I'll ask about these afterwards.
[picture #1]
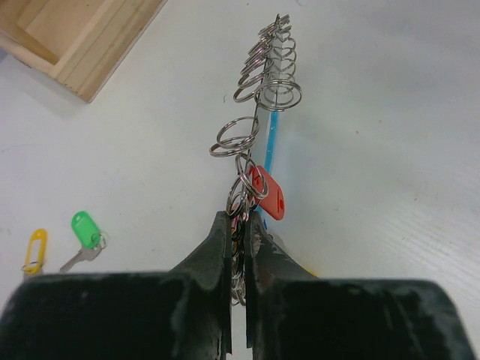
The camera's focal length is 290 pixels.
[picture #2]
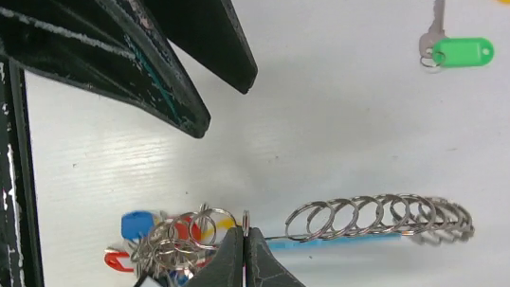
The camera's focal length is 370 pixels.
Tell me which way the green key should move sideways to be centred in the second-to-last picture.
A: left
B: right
B: right
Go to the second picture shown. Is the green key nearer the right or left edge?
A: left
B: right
B: right
